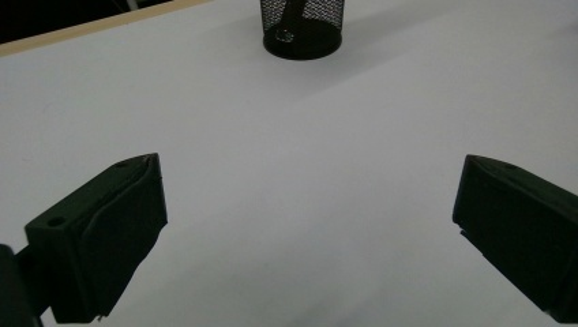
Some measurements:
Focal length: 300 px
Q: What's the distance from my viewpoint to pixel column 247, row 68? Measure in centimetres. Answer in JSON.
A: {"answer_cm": 28.4}
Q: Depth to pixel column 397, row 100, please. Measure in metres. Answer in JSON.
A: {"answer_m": 0.246}
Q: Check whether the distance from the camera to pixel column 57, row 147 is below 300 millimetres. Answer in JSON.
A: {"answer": true}
